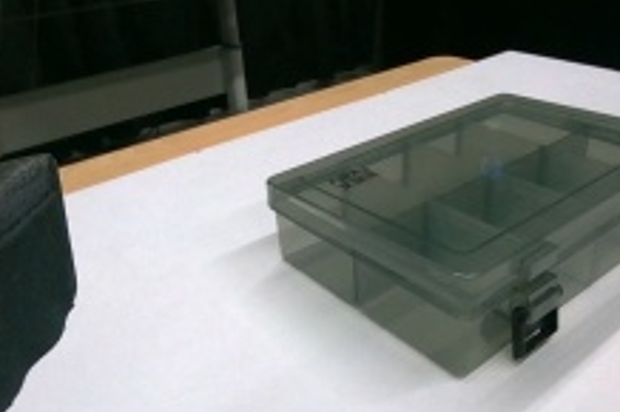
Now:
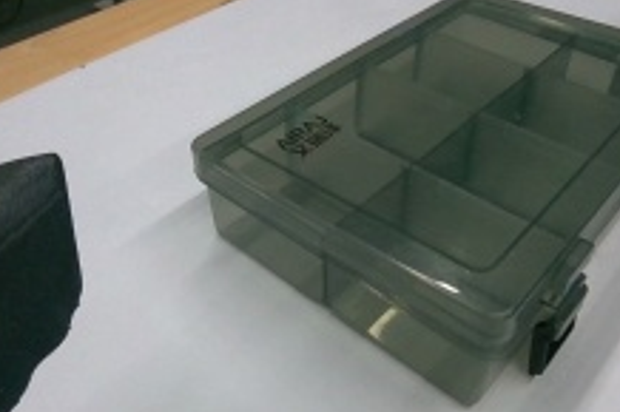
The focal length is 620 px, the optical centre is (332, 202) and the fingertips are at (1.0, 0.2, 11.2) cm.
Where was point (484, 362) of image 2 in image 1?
[464, 326]
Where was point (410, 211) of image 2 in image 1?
[432, 231]
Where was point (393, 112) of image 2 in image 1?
[431, 171]
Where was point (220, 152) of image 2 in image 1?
[291, 189]
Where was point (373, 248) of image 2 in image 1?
[387, 240]
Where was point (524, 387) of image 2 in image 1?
[510, 370]
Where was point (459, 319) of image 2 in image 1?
[439, 282]
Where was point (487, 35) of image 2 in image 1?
[515, 126]
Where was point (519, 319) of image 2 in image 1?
[489, 289]
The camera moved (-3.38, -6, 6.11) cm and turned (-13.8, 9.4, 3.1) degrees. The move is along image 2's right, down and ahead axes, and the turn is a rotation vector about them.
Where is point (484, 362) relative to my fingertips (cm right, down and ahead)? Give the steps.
Same point in image 1: (464, 326)
Lens distortion: small
Without the rotation = (464, 326) rotated by (13.8, -9.4, -3.1) degrees = (361, 169)
Shift in y = 169 − 362 = -193 px
Pixels from centre = 169 − 202 = -33 px
Depth = (focal length × move down − pixels from centre × move ahead) ÷ shift = (620 × (-6) − (-33) × 6.11) ÷ (-193) = (-3720 − (-201.63)) ÷ (-193) = -3518.37 ÷ (-193) = 18.2 cm
Right of the camera = (x − centre x) × depth ÷ focal length = (484 − 332) × 18.2 ÷ 620 = 4.5 cm
Down from the camera = (y − centre y) × depth ÷ focal length = (362 − 202) × 18.2 ÷ 620 = 4.7 cm
Offset = (right, down, depth) − fingertips = (4.5, 4.7, 18.2) − (1.0, 0.2, 11.2) = (3.5, 4.5, 7.0) cm
If I closed now, would that point be between the fingertips? no
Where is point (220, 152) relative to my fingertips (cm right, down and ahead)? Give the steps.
Same point in image 1: (291, 189)
Lens distortion: small
Without the rotation = (291, 189) rotated by (13.8, -9.4, -3.1) degrees = (178, 39)
Shift in y = 39 − 152 = -113 px
Pixels from centre = 39 − 202 = -163 px
Depth = (focal length × move down − pixels from centre × move ahead) ÷ shift = (620 × (-6) − (-163) × 6.11) ÷ (-113) = (-3720 − (-995.93)) ÷ (-113) = -2724.07 ÷ (-113) = 24.1 cm
Right of the camera = (x − centre x) × depth ÷ focal length = (220 − 332) × 24.1 ÷ 620 = -4.4 cm
Down from the camera = (y − centre y) × depth ÷ focal length = (152 − 202) × 24.1 ÷ 620 = -1.9 cm
Offset = (right, down, depth) − fingertips = (-4.4, -1.9, 24.1) − (1.0, 0.2, 11.2) = (-5.4, -2.1, 12.9) cm
If I closed now, would that point be between the fingertips? no
